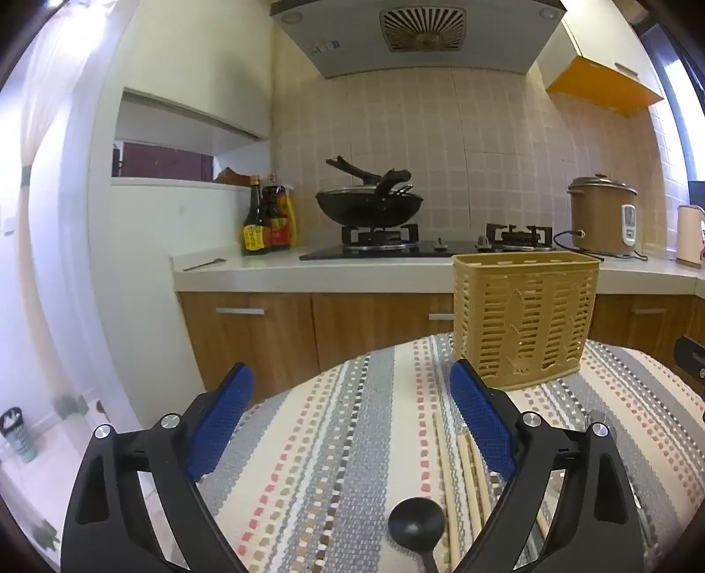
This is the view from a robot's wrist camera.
**Could you estimate how far the point at <550, 320> is from the camera? Answer in inches. Roughly is fine.**
9 inches

**Is the point at <484, 502> out past 3 inches from the camera?**
yes

**Depth ordering question: the point at <227, 419> in front of the point at <413, 449> relative to the camera?**
yes

**The point at <211, 285> nearer to the lens than the point at <257, 470>?**
no

